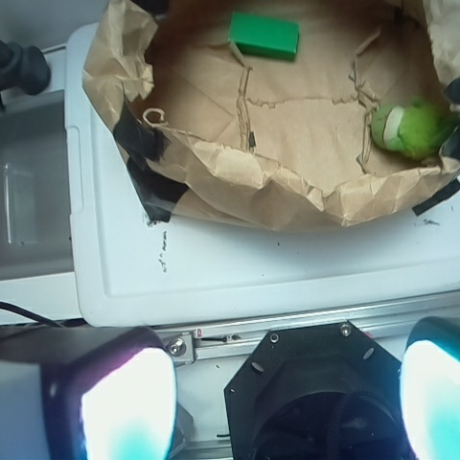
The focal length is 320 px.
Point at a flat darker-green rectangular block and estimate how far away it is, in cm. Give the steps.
Pixel: (264, 35)
Edge pixels: (229, 31), (298, 42)
Span in pixels = √((298 − 229)² + (42 − 31)²) = 70 px
Physical span ≈ 6.4 cm
Depth = focal length × physical span / span in pixels = 320 × 6.4 / 70 = 29.3 cm
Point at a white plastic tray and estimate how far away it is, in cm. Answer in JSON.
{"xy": [273, 273], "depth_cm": 28.4}
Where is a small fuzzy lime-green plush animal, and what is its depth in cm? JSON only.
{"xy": [414, 126], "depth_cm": 24.4}
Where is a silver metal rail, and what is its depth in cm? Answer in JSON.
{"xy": [387, 320], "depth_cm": 28.3}
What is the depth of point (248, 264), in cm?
28.5
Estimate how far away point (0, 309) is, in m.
0.280
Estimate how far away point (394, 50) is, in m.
0.280
